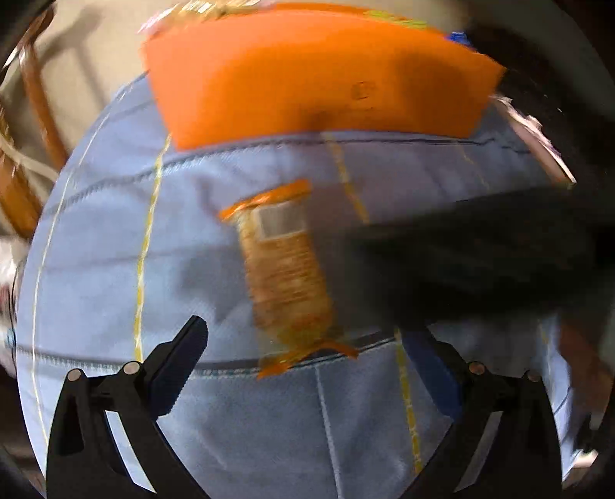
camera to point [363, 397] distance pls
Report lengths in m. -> 0.106 m
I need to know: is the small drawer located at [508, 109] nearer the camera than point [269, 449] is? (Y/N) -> No small drawer in view, so I can't say.
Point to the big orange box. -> [315, 75]
